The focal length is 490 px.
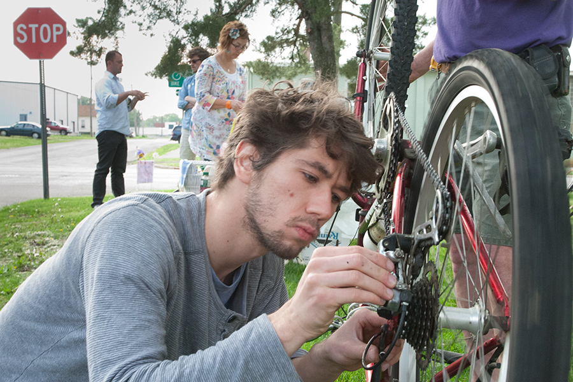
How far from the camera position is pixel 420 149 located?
3.60ft

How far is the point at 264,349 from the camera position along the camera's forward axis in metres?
0.84

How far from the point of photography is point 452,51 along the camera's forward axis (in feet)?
5.15

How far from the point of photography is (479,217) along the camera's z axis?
1.19 m

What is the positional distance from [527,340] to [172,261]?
685 mm

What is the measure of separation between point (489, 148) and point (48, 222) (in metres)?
4.73

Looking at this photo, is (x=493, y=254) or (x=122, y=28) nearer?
(x=493, y=254)

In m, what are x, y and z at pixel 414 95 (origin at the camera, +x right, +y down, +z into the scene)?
(2.87, -2.16, 10.98)

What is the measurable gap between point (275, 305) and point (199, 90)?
2.71 m

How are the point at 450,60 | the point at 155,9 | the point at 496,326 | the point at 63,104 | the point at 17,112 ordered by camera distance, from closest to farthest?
the point at 496,326 → the point at 450,60 → the point at 155,9 → the point at 17,112 → the point at 63,104

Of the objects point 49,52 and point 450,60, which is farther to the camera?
point 49,52

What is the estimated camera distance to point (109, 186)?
9.28 metres

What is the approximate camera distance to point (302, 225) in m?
1.17

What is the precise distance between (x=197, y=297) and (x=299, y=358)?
343 millimetres

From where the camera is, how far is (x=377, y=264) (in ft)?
2.76

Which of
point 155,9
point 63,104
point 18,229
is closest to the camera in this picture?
point 18,229

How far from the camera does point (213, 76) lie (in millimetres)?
3875

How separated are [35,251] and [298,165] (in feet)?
10.7

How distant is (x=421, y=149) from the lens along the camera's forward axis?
1094 mm

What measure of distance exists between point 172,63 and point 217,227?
8.46m

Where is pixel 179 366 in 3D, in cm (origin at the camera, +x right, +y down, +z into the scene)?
(-18, 30, 84)

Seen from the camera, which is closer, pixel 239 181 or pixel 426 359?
pixel 426 359

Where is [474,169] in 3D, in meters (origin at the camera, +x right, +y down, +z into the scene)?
(0.47, -0.05, 1.21)
